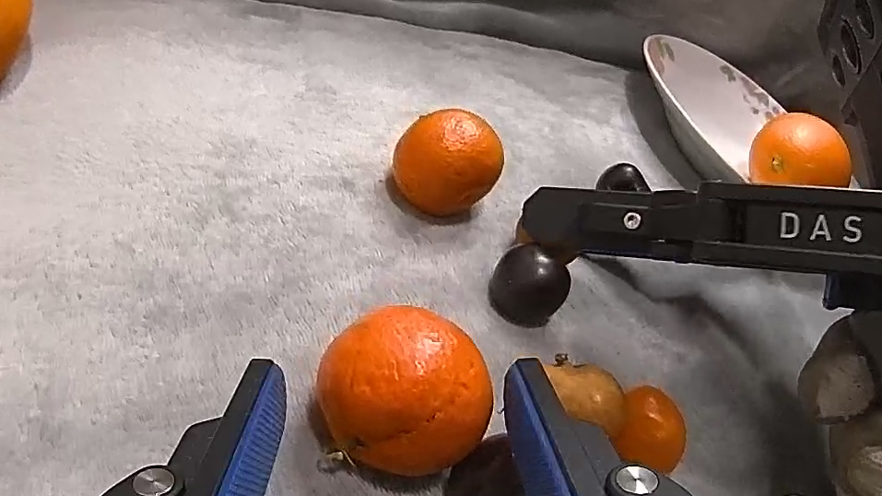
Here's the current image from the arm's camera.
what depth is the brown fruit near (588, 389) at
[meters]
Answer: Looks like 0.139 meters.
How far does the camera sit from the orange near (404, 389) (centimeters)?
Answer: That's 11.1 centimeters.
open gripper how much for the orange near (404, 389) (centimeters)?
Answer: Looks like 3.7 centimeters.
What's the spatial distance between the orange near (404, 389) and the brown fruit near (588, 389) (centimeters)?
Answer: Close to 5.8 centimeters.
